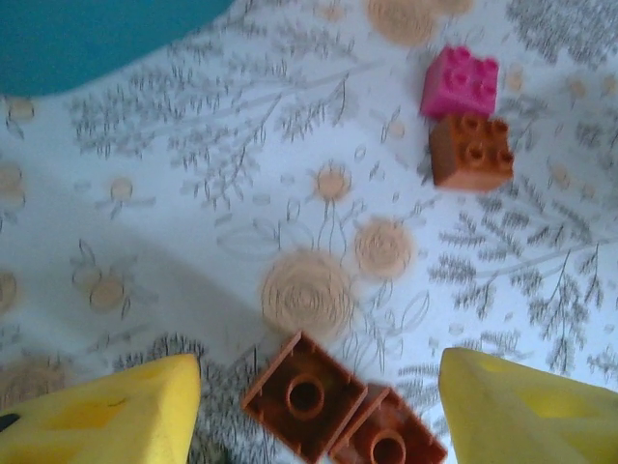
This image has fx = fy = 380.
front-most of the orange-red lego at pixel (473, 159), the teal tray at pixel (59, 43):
The teal tray
